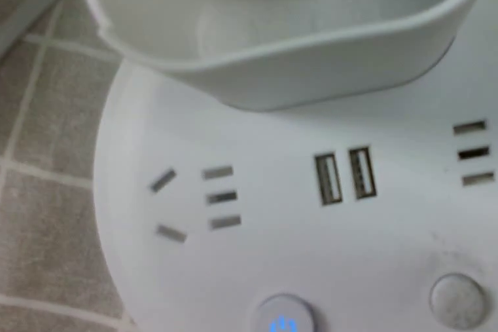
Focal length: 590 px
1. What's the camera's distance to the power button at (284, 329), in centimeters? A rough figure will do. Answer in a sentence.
Looking through the camera, the power button at (284, 329) is about 14 centimeters away.
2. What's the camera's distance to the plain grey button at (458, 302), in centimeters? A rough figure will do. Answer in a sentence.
Relative to the camera, the plain grey button at (458, 302) sits at a depth of 14 centimeters.
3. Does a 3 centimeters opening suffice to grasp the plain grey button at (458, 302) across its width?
yes
